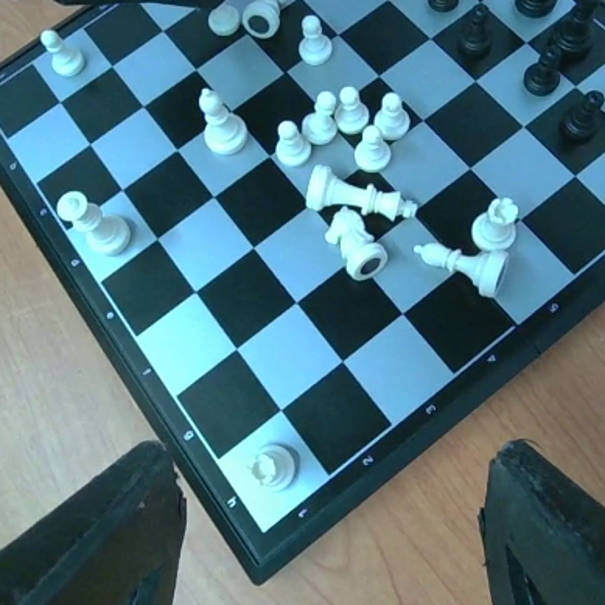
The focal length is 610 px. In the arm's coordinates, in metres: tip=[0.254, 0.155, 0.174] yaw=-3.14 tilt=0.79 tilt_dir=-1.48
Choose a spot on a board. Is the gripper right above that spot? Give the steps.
Board: at (232, 321)
Spot straight below the gripper: (365, 474)
Offset right in the picture ≈ -0.056 m
Offset up in the picture ≈ 0.061 m
Picture right, in the arm's axes = (cos(yaw), sin(yaw)) = (cos(-3.14), sin(-3.14)) = (-1.000, -0.002)
Picture up, in the arm's axes = (-sin(yaw), cos(yaw)) = (0.002, -1.000)
Move = offset right * picture right + offset up * picture up = -0.056 * (-1.000, -0.002) + 0.061 * (0.002, -1.000) = (0.056, -0.061) m
Goal = tip + move = (0.254, 0.155) + (0.056, -0.061) = (0.310, 0.094) m
Length of the move = sqrt(0.056^2 + (-0.061)^2) = 0.083 m
Lined up (within 0.02 m)? 0.083 >= 0.02, so no
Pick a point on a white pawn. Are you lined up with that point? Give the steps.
White pawn: at (66, 58)
Spot straight below the gripper: (365, 474)
Offset right in the picture ≈ -0.147 m
Offset up in the picture ≈ 0.192 m
Picture right, in the arm's axes = (cos(yaw), sin(yaw)) = (cos(-3.14), sin(-3.14)) = (-1.000, -0.002)
Picture up, in the arm's axes = (-sin(yaw), cos(yaw)) = (0.002, -1.000)
Move = offset right * picture right + offset up * picture up = -0.147 * (-1.000, -0.002) + 0.192 * (0.002, -1.000) = (0.147, -0.192) m
Goal = tip + move = (0.254, 0.155) + (0.147, -0.192) = (0.401, -0.037) m
Length of the move = sqrt(0.147^2 + (-0.192)^2) = 0.242 m
Lined up (within 0.02 m)? 0.242 >= 0.02, so no
